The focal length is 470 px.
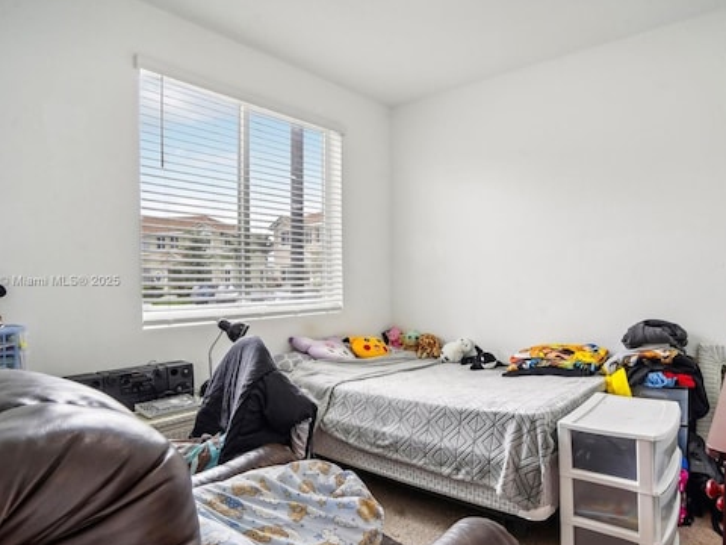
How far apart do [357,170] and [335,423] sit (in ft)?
6.84

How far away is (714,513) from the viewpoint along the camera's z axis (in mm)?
2074

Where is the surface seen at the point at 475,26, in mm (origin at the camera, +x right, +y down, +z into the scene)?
(684, -1471, 2773)

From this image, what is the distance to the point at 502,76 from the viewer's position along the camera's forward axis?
3.42 m

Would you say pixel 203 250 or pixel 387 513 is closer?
pixel 387 513

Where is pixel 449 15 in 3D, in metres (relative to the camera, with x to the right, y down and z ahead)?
(0.51, -1.47, 2.68)

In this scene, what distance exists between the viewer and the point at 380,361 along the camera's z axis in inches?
134

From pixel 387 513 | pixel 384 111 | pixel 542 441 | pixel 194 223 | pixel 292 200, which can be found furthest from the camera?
pixel 384 111

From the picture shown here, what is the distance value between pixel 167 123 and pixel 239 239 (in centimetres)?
78

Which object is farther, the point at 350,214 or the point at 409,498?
the point at 350,214

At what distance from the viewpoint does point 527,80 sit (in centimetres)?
330

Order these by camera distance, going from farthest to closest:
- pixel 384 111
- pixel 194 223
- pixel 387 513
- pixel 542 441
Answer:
pixel 384 111 → pixel 194 223 → pixel 387 513 → pixel 542 441

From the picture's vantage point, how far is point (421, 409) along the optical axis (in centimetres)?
235

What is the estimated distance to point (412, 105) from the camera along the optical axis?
13.1 ft

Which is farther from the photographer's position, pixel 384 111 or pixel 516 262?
pixel 384 111

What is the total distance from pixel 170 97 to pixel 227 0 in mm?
622

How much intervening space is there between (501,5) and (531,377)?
2.14 meters

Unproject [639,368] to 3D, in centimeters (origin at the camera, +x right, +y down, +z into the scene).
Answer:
(154, 54, 245)

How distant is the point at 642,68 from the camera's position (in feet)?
9.11

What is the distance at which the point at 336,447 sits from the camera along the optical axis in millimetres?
2725

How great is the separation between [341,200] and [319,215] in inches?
8.9

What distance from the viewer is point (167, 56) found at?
279 cm

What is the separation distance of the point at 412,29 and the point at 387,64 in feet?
1.63
